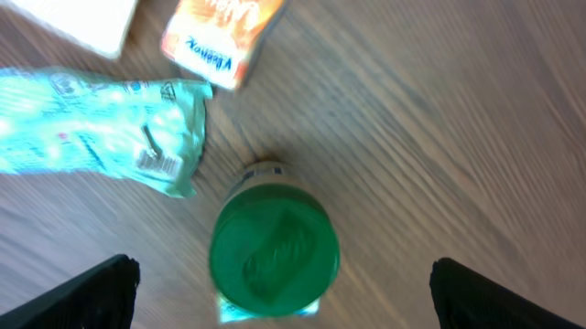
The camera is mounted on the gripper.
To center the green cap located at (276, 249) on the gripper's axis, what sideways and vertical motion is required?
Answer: 0.7 centimetres left, 2.6 centimetres down
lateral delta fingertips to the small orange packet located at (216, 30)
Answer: 4.3 centimetres left
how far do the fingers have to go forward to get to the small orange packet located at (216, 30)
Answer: 11.5 centimetres
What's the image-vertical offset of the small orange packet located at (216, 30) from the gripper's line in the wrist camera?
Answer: 7.0 centimetres up
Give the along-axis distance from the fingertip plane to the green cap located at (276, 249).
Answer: 4.1 centimetres
